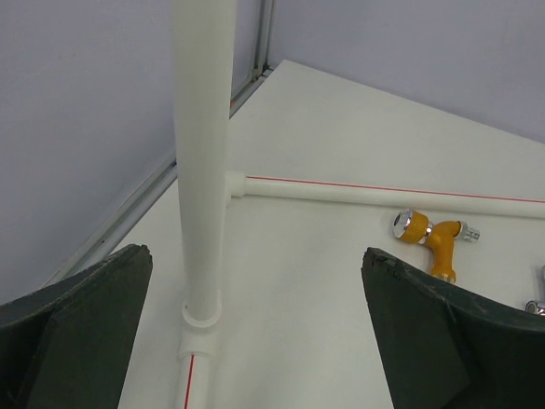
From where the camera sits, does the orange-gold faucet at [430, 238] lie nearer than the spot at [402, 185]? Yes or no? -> yes
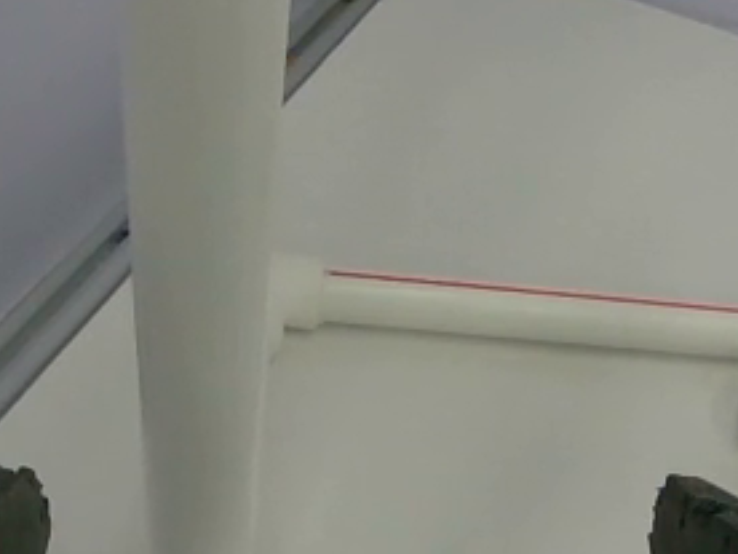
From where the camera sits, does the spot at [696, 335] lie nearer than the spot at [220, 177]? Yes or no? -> no
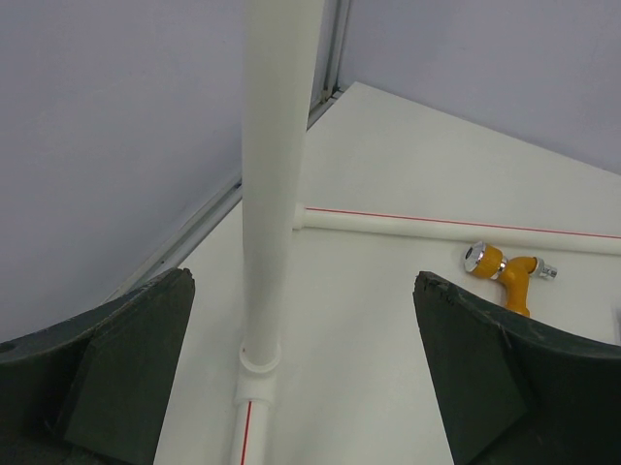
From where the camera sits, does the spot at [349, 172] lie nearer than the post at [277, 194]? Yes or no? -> no
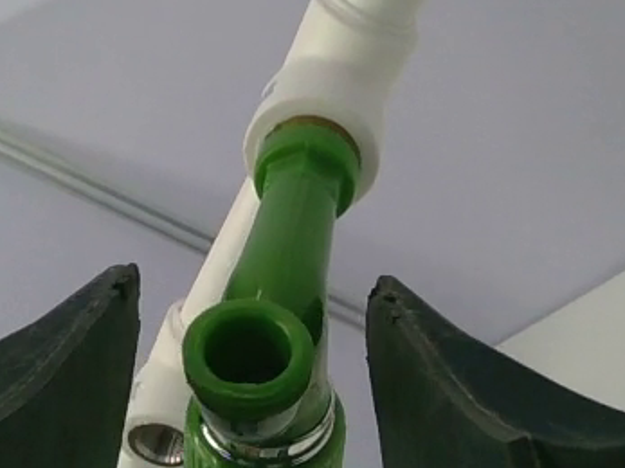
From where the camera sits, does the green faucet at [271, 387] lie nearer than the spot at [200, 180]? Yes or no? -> yes
